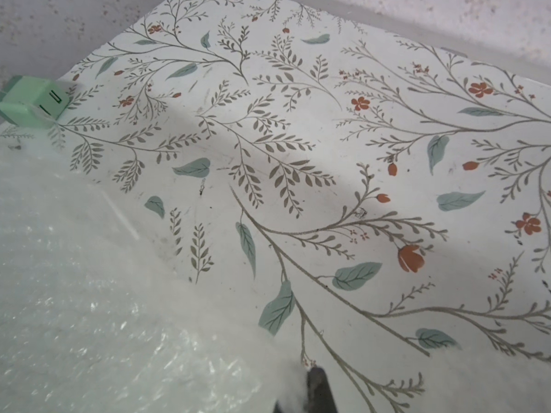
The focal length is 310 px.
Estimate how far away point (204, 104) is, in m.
0.280
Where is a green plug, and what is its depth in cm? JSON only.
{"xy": [31, 100], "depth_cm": 27.8}
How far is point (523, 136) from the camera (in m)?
0.219
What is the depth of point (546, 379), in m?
0.152
